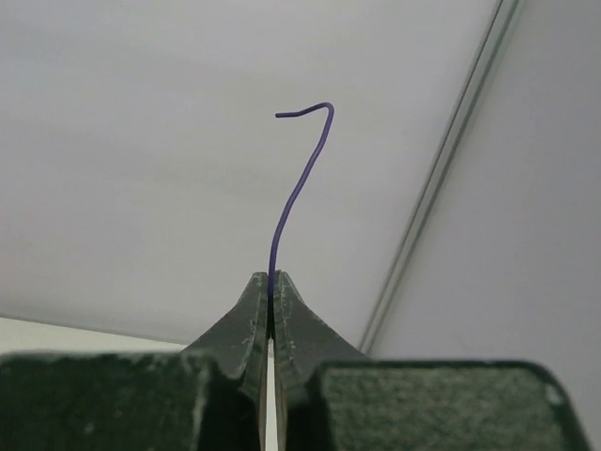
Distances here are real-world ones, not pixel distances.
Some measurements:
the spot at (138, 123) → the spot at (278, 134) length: 23.9 centimeters
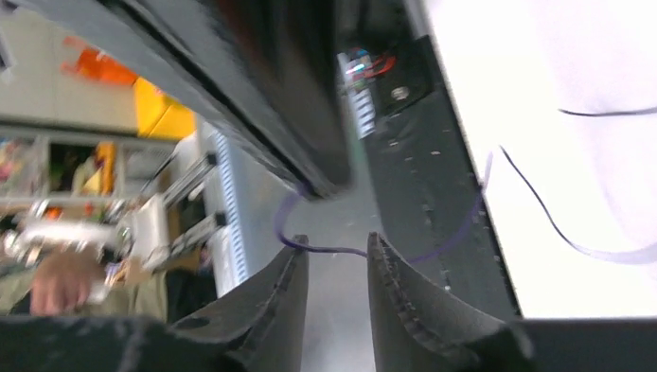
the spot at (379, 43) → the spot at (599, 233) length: 30.1 centimeters
